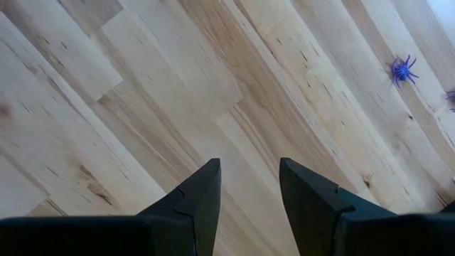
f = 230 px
> Can you confirm the purple spider trinket at (400, 68) lies to the right of the end effector? Write 1 for yes and 0 for no.
1
> Along the approach direction, how far is the purple spider trinket at (400, 68) past the fingertips?
0.163 m
> To aim at the purple spider trinket at (400, 68), must I shift up or down in what my camera sees?
up
